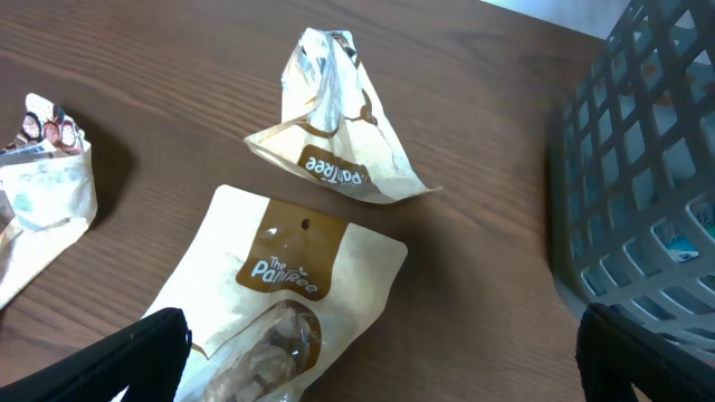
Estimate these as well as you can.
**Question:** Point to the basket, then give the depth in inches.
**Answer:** column 626, row 178, 8.2 inches

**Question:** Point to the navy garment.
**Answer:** not in the image

